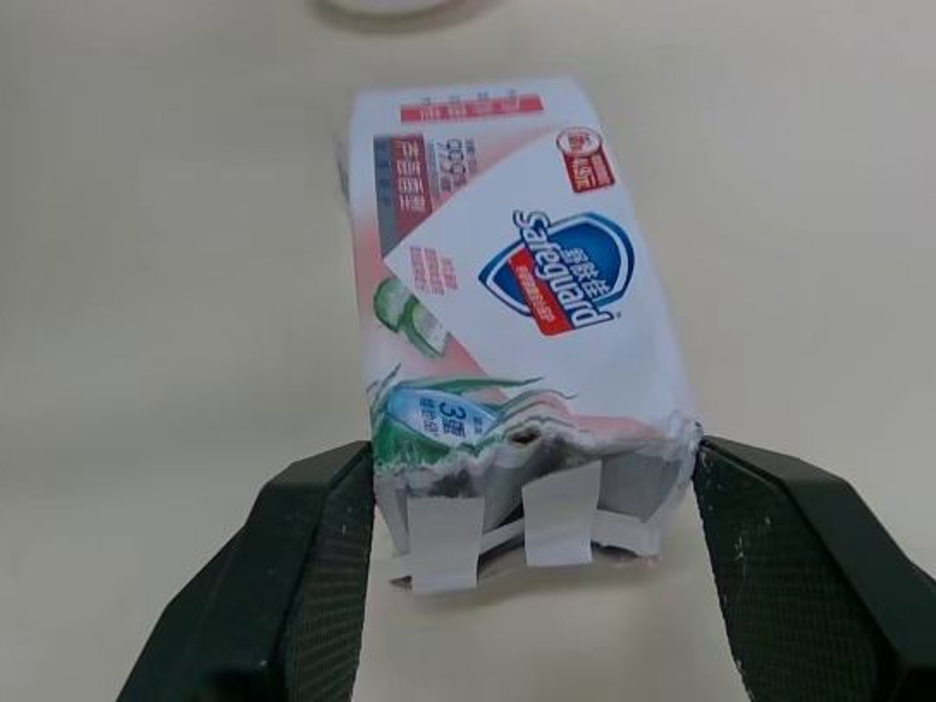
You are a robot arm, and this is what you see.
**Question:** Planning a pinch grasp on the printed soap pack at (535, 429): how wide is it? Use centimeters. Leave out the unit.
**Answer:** 5

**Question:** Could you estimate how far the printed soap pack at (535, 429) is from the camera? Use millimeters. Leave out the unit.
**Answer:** 93

